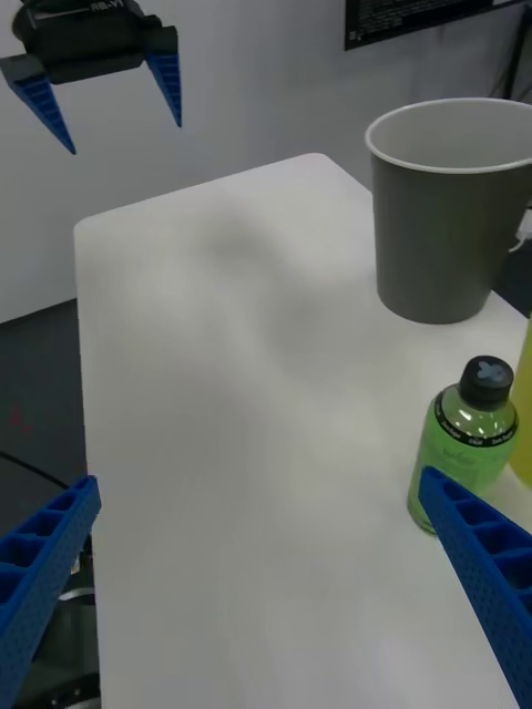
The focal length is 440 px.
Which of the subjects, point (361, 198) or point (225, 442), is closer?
point (225, 442)

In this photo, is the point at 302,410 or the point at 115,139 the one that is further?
the point at 115,139

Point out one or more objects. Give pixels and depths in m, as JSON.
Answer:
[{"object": "bottle", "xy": [466, 454], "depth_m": 0.302}]

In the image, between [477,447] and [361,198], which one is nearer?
[477,447]

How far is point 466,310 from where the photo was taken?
583mm

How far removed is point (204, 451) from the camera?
506mm

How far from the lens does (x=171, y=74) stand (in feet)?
1.416

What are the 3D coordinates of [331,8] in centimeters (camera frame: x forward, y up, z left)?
(160.7, 130.9, -26.4)

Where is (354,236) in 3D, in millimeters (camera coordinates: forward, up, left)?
(781, 218, -166)

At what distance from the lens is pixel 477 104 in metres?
0.546

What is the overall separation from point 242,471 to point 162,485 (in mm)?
89

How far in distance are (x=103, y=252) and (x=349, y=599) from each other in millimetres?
743

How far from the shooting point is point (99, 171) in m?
1.678

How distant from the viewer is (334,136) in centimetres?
195.0

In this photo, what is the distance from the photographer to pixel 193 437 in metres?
0.523

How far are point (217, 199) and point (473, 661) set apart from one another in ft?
2.901

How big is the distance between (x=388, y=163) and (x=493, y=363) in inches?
11.20

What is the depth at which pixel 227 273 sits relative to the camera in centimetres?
75.5
